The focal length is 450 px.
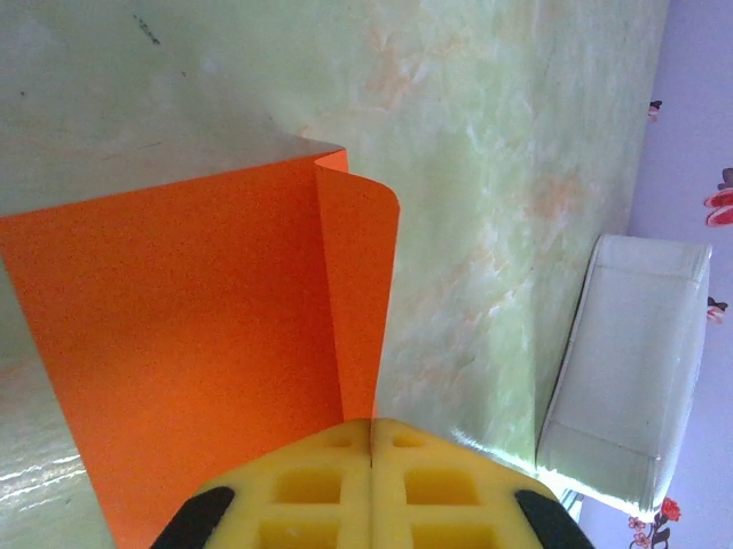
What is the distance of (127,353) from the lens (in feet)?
0.338

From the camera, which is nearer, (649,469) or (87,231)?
(87,231)

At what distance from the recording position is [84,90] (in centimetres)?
8.9

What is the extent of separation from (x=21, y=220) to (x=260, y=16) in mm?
76

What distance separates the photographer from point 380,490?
0.210 ft

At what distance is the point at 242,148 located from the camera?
0.391 ft

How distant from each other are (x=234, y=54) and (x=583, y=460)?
411 mm

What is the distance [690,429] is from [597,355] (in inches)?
11.75

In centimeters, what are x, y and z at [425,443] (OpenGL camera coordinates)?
(1.0, -3.0, -7.9)

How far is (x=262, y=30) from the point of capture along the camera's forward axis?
4.63 inches

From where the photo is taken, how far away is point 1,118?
0.263 ft

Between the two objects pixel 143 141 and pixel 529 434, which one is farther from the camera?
pixel 529 434

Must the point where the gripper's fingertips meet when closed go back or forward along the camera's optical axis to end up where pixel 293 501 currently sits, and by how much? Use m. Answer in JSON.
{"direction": "back", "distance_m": 0.022}

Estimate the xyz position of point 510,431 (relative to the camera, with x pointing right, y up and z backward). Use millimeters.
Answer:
(109, -120, -339)

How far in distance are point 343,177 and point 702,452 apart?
66.7 cm

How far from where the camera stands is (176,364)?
0.370ft

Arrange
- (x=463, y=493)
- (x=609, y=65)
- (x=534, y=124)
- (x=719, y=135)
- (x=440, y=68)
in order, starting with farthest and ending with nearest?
(x=719, y=135)
(x=609, y=65)
(x=534, y=124)
(x=440, y=68)
(x=463, y=493)

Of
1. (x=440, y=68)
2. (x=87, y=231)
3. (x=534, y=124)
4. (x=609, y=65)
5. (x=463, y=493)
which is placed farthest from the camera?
(x=609, y=65)

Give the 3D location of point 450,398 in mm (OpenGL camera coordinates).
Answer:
(46, -68, -246)

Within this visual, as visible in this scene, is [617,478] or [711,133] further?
[711,133]

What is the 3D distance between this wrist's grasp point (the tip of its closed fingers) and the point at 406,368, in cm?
11.1

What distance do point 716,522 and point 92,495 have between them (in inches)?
28.71

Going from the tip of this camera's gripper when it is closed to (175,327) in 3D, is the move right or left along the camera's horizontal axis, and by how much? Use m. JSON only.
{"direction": "left", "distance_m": 0.048}

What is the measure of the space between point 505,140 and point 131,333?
21.1cm

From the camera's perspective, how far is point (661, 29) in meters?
0.523

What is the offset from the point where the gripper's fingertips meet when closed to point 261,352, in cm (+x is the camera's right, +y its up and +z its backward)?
(-3.2, 0.7, -3.7)

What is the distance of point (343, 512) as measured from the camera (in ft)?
0.194
